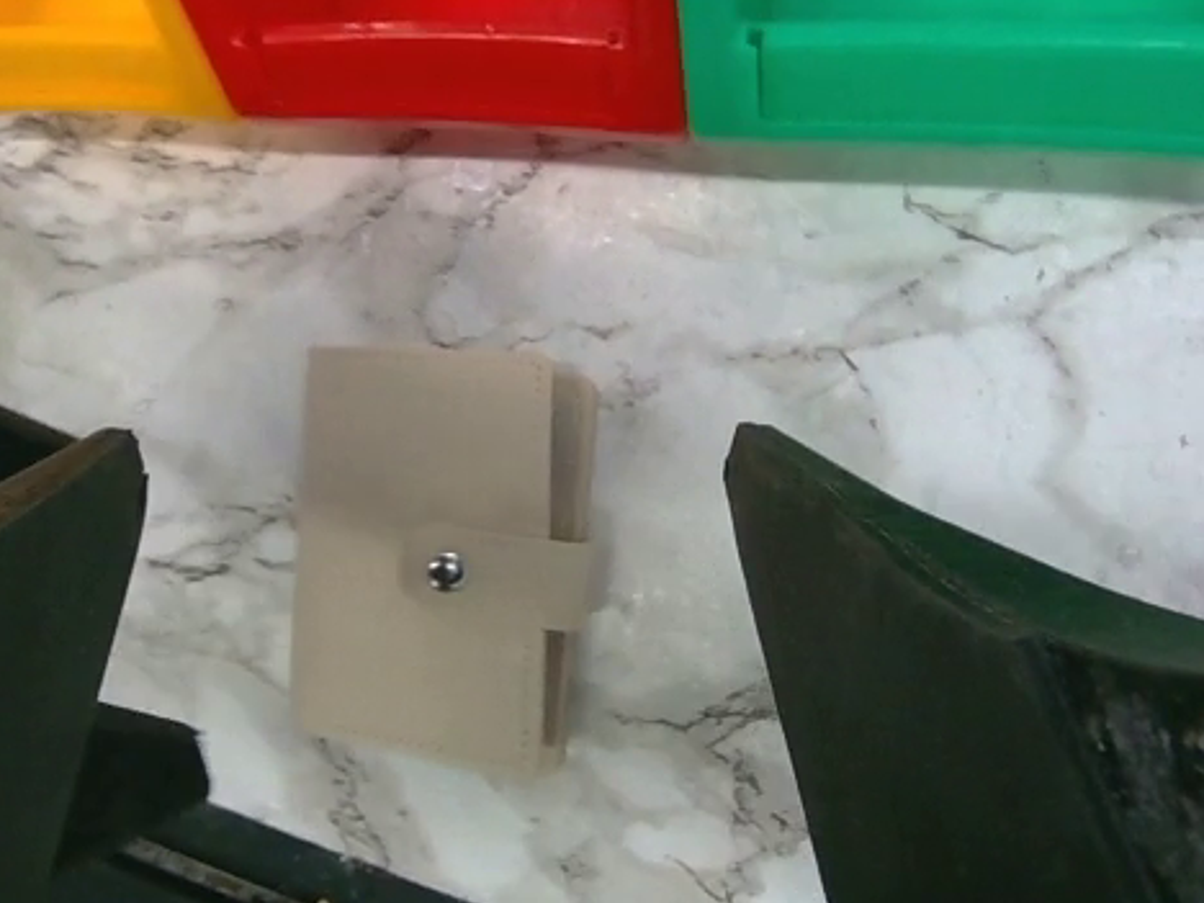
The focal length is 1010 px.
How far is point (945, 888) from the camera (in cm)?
8.3
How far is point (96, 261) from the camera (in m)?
0.33
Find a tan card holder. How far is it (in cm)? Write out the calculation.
Location: (448, 459)
Edges: (437, 756), (454, 350)
Apparent span = √((454 - 437)² + (756 - 350)²) = 406 px
True span ≈ 10.4 cm
Depth = focal length · true span / apparent span = 1010 · 10.4 / 406 = 25.9 cm
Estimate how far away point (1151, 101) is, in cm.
18.1
